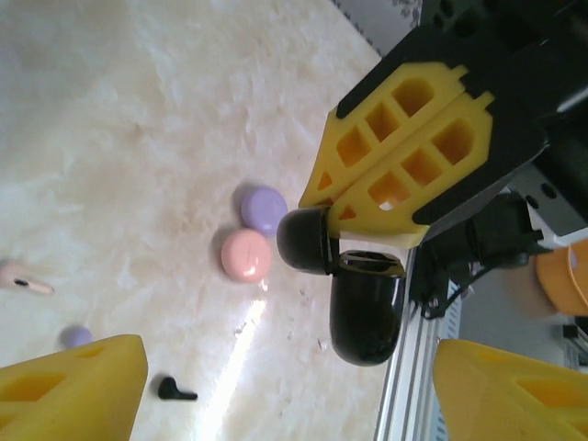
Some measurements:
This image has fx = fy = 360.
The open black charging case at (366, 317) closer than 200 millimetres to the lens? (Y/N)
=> Y
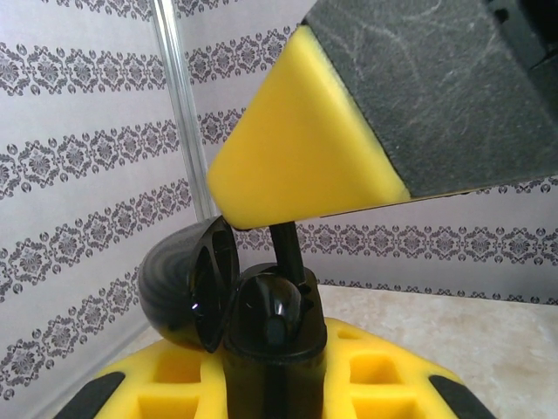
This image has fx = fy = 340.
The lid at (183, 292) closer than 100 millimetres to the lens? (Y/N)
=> Y
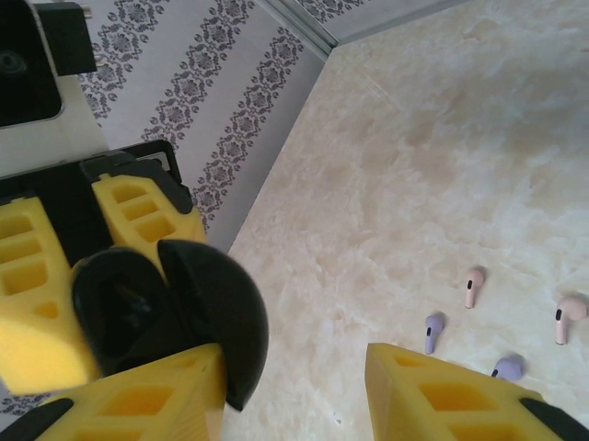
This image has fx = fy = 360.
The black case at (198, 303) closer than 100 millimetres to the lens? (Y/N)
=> Y
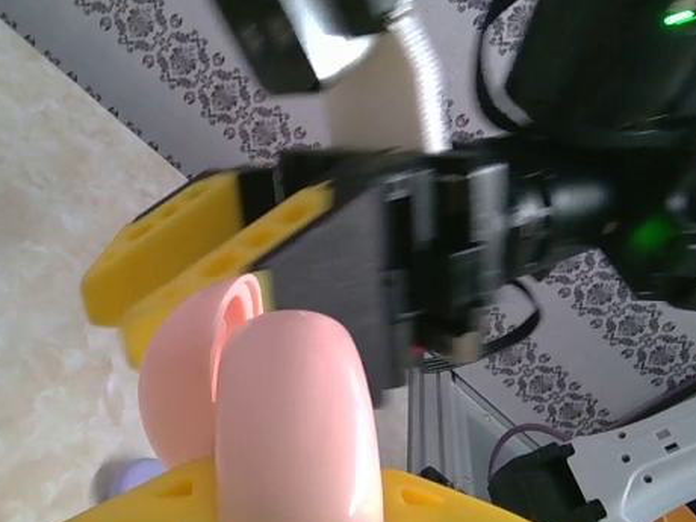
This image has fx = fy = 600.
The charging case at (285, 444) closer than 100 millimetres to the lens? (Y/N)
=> Y
